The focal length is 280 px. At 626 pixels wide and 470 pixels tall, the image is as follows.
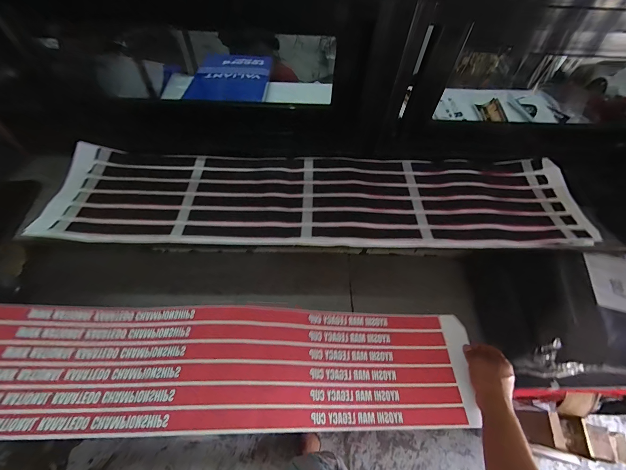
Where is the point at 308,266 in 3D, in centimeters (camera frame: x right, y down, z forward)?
(-1.3, 8.8, 77.3)

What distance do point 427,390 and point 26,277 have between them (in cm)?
102.6

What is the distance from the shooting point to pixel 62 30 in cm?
55.8

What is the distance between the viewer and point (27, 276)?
0.742m

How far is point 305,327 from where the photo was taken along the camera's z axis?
0.577 meters

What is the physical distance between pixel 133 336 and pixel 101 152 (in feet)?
1.225

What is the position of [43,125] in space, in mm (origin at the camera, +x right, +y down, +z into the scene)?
(-565, -229, 583)

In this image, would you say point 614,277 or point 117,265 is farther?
point 117,265

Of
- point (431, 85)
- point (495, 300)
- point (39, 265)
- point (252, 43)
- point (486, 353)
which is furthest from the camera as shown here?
point (252, 43)

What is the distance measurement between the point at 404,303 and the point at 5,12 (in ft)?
2.910

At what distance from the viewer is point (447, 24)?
0.401m

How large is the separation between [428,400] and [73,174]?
0.810 metres

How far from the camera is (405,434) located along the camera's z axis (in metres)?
1.228

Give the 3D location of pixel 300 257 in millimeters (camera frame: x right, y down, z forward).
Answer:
(-36, 64, 782)

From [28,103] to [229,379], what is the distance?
2.132 ft

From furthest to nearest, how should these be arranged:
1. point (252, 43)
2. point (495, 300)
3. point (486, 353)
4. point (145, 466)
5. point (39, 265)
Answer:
point (145, 466) > point (252, 43) > point (39, 265) > point (495, 300) > point (486, 353)

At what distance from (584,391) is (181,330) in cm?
117.6

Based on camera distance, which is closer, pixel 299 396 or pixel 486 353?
pixel 299 396

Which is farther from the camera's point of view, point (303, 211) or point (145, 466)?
point (145, 466)

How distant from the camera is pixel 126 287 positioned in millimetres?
773

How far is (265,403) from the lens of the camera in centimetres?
47.6

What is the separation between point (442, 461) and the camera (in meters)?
1.187

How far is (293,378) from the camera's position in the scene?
0.511 meters
